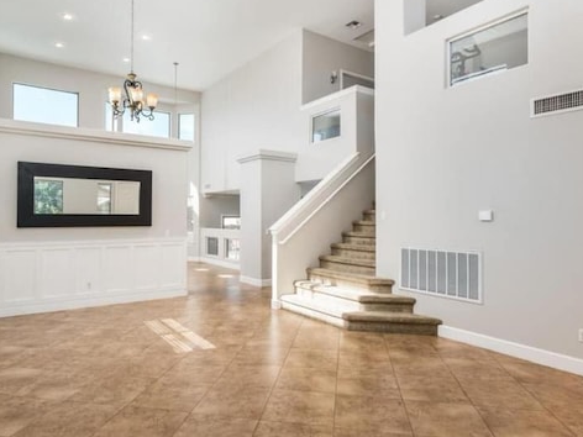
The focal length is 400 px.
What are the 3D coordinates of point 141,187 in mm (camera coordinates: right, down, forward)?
(-2510, -525, 6583)

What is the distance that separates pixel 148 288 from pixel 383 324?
392 cm

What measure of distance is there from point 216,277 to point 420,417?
6878mm

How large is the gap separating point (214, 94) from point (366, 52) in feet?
15.5

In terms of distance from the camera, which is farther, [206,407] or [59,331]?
[59,331]

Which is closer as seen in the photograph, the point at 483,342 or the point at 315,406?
the point at 315,406

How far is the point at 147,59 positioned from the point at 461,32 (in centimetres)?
801

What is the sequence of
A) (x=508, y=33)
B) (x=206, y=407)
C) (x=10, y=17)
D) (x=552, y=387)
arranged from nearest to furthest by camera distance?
(x=206, y=407)
(x=552, y=387)
(x=508, y=33)
(x=10, y=17)

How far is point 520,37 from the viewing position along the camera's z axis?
14.4 ft

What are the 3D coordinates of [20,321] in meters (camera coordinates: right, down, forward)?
(-3.65, 1.39, 5.20)

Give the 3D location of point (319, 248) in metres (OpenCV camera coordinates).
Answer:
(0.46, 0.51, 6.76)

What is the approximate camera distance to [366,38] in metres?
9.57

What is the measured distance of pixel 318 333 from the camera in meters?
4.97

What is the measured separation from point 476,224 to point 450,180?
604mm

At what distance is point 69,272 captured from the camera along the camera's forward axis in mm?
5956

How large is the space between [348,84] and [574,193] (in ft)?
22.3

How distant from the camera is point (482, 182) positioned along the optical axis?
4.57m

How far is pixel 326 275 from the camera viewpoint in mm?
6196

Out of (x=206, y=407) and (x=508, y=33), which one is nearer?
(x=206, y=407)

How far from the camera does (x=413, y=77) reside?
537 centimetres

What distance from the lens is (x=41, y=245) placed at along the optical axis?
572cm

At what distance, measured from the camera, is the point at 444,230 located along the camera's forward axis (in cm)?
496

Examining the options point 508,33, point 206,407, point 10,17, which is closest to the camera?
point 206,407
